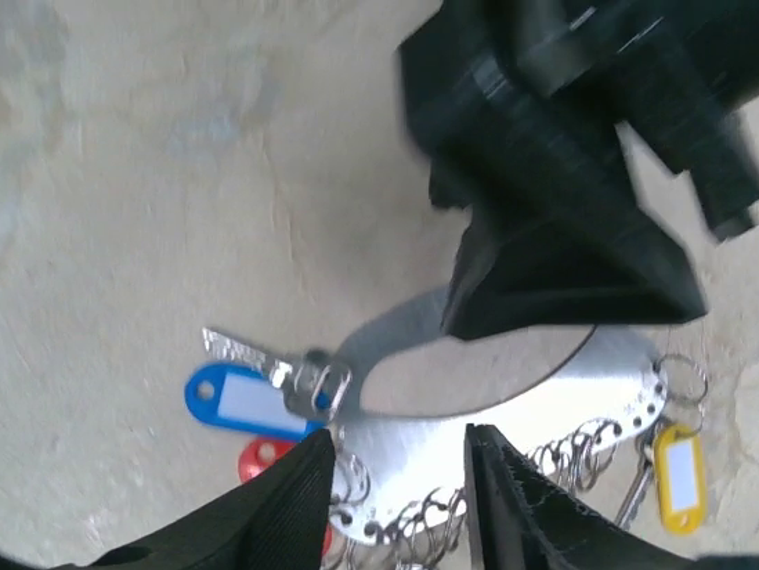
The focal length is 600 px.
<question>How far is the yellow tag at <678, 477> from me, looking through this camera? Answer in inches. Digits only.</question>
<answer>10.1</answer>
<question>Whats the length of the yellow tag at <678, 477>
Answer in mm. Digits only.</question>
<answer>51</answer>
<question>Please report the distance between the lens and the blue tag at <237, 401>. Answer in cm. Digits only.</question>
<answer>20.4</answer>
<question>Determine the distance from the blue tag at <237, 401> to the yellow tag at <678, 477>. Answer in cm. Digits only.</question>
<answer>18.6</answer>
